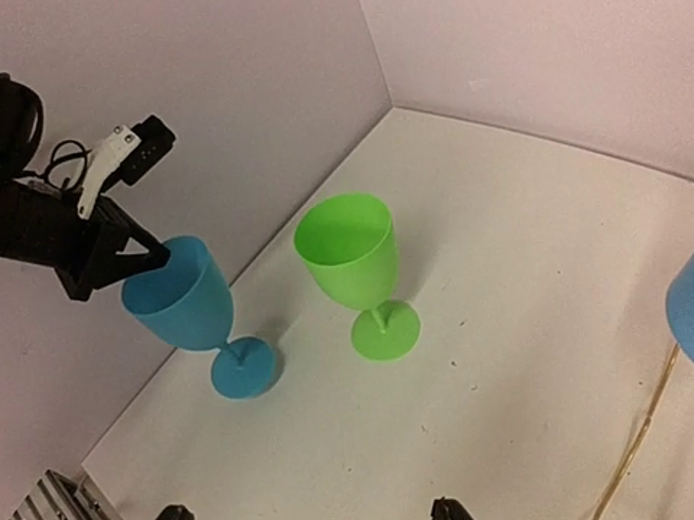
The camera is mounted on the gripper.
How far is the surface at (104, 317) from me, looking through this camera? Use inches. Reply in plain English. -> The camera depth at the surface at (104, 317) is 19.8 inches.
The surface at (558, 124) is how far from the camera? Use inches. Reply in plain English. -> The estimated depth of the surface at (558, 124) from the camera is 25.0 inches.
Would you say the surface at (513, 263) lies more than 10 inches from where the camera is? -> yes
